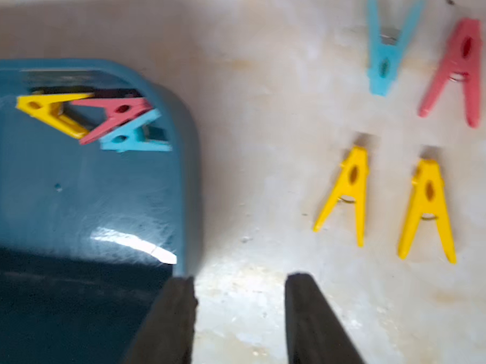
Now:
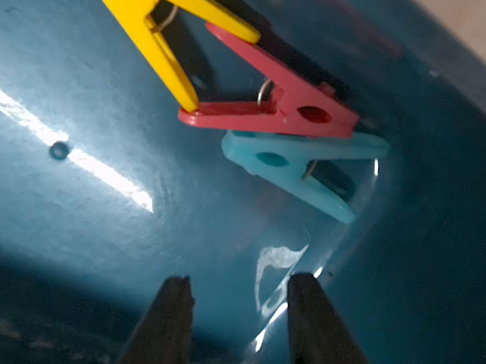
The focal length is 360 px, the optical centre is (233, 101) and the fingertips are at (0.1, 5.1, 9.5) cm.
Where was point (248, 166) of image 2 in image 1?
[117, 148]
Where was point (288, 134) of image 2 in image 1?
[116, 123]
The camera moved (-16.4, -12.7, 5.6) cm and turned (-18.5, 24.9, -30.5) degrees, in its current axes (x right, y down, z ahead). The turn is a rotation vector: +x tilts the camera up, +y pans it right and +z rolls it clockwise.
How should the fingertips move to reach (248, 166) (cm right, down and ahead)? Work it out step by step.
Same point in image 1: (117, 148)
Lens distortion: small
Corrected for the turn = (117, 148) rotated by (18.5, -24.9, 30.5) degrees = (-79, -111)
Shift in x = -79 − 248 = -327 px
Pixels from centre = -79 − 233 = -312 px
Depth = (focal length × move right − pixels from centre × move ahead) ÷ shift = (360 × (-16.4) − (-312) × 5.6) ÷ (-327) = (-5904 − (-1747.2)) ÷ (-327) = -4156.8 ÷ (-327) = 12.7 cm
Right of the camera ≈ 0.5 cm
Down from the camera ≈ 2.1 cm
From the fingertips = (right, down, depth) − fingertips = (0.5, 2.1, 12.7) − (0.1, 5.1, 9.5) = (0.4, -3.0, 3.2) cm
Is that point where the fingertips would close? no
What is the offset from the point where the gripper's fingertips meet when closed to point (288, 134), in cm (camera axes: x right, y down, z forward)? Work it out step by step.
Same point in image 1: (116, 123)
Lens distortion: small
Corrected for the turn = (116, 123) rotated by (18.5, -24.9, 30.5) degrees = (-67, -144)
Shift in x = -67 − 288 = -355 px
Pixels from centre = -67 − 233 = -300 px
Depth = (focal length × move right − pixels from centre × move ahead) ÷ shift = (360 × (-16.4) − (-300) × 5.6) ÷ (-355) = (-5904 − (-1680)) ÷ (-355) = -4224 ÷ (-355) = 11.9 cm
Right of the camera = (x − centre x) × depth ÷ focal length = (288 − 233) × 11.9 ÷ 360 = 1.8 cm
Down from the camera = (y − centre y) × depth ÷ focal length = (134 − 101) × 11.9 ÷ 360 = 1.1 cm
From the fingertips = (right, down, depth) − fingertips = (1.8, 1.1, 11.9) − (0.1, 5.1, 9.5) = (1.7, -4.0, 2.4) cm
Is that point where the fingertips would close? no
